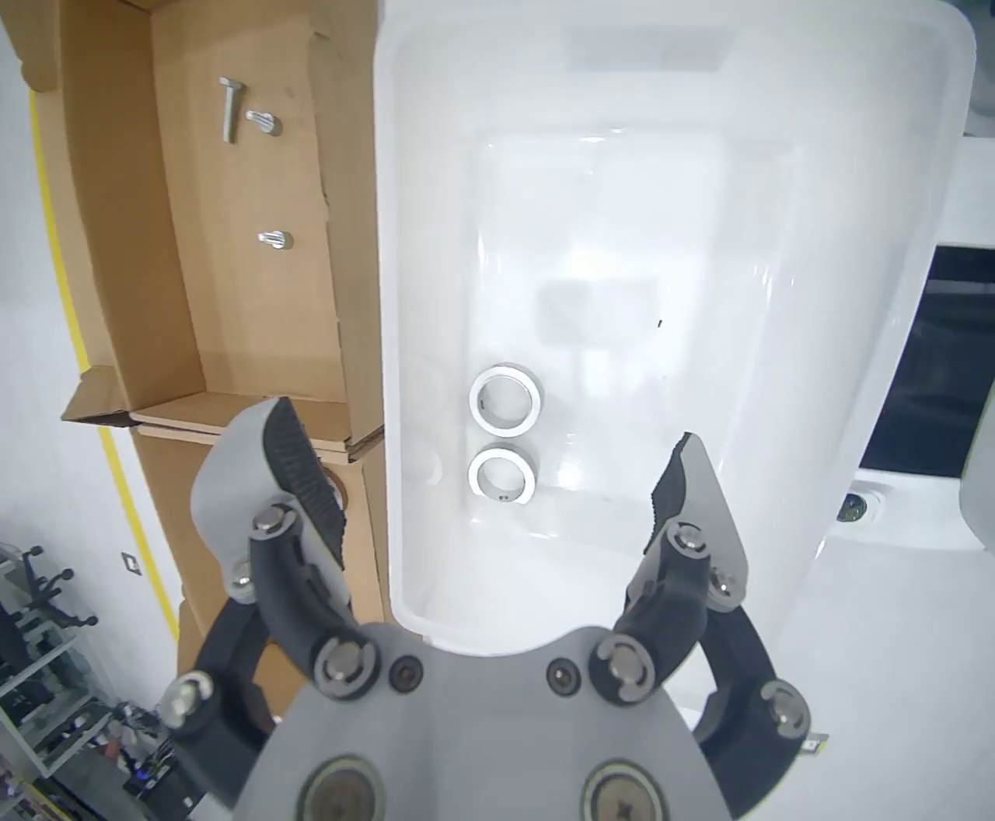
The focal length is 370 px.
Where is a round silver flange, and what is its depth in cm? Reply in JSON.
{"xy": [485, 417], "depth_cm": 25.7}
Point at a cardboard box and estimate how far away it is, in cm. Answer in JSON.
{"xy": [198, 323], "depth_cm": 31.8}
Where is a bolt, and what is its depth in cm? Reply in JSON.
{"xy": [233, 86], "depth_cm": 23.3}
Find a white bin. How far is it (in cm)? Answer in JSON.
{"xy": [686, 212], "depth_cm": 19.9}
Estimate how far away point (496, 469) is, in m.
0.272
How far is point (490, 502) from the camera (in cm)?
28.9
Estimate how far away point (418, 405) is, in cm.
28.3
